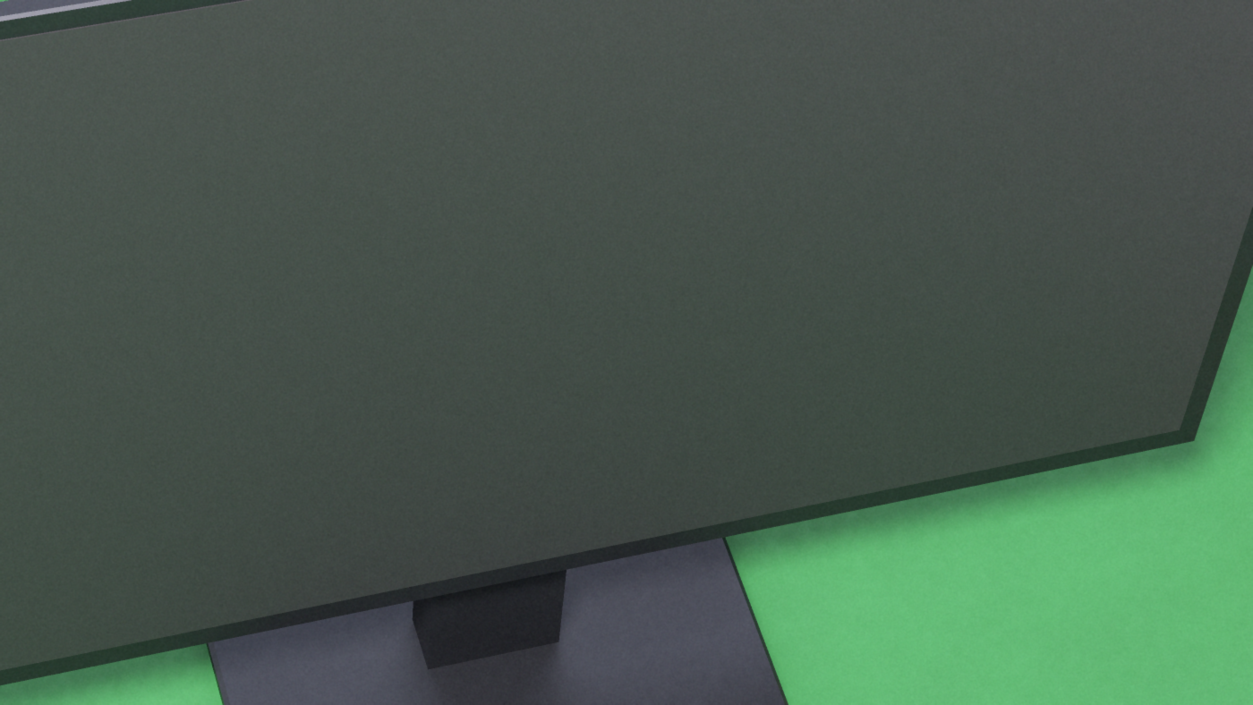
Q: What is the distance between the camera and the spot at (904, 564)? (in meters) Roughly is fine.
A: 1.5
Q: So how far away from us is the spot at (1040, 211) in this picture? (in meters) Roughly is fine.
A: 1.3
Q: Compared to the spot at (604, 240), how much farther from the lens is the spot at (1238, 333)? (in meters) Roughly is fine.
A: 0.4
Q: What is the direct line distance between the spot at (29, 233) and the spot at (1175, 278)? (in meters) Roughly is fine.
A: 0.5
